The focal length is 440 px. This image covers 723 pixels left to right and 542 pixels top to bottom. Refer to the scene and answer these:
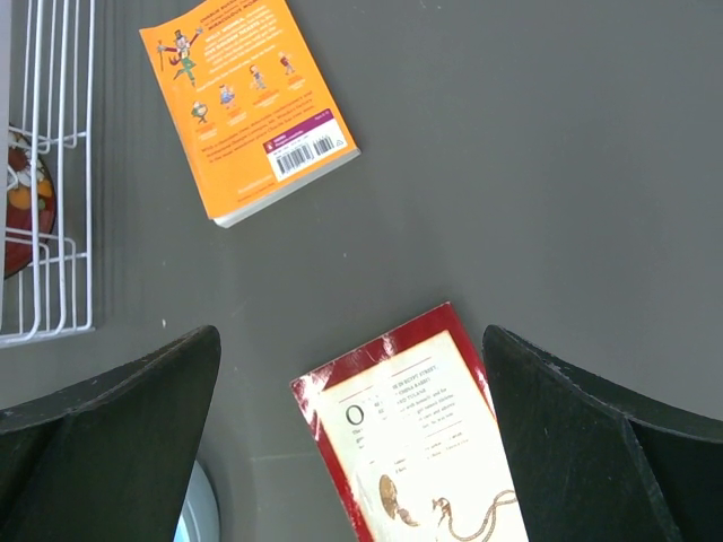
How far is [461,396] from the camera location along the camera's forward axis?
0.966 ft

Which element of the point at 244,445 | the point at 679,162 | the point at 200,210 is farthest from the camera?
the point at 200,210

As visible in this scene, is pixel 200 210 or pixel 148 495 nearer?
pixel 148 495

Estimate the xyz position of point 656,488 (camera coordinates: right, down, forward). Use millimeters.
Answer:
(43, 31, 64)

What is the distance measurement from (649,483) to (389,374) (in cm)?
24.5

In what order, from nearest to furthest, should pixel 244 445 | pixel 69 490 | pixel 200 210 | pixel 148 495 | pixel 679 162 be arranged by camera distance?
1. pixel 69 490
2. pixel 148 495
3. pixel 679 162
4. pixel 244 445
5. pixel 200 210

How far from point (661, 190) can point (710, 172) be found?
0.03 m

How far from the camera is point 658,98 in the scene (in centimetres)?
30.1

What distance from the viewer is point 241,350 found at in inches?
13.88

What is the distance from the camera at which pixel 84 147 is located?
0.42 metres

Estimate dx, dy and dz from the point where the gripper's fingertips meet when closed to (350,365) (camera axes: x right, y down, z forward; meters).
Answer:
(-0.004, 0.044, 0.164)

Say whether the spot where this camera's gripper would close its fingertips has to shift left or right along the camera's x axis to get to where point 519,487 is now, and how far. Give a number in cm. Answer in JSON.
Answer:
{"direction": "right", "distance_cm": 4.6}

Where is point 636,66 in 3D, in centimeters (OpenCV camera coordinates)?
(19.3, -14.7, 30.7)

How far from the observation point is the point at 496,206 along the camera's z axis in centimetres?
31.8

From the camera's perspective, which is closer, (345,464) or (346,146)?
(345,464)

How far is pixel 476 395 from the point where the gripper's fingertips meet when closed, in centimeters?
17.4

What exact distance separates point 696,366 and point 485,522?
16.6 cm

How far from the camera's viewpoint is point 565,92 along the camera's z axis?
0.32 metres

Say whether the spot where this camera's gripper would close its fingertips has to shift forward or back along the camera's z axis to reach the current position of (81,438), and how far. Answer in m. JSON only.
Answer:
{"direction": "back", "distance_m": 0.074}

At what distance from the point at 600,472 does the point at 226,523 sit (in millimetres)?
335

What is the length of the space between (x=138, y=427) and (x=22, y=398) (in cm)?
41.0

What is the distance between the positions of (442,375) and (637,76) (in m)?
0.25

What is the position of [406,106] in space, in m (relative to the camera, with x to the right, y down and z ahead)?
(0.035, -0.131, 0.345)

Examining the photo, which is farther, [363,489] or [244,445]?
[244,445]

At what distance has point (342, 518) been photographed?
0.32 meters

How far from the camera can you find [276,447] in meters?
0.34

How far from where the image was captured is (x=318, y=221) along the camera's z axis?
1.150 ft
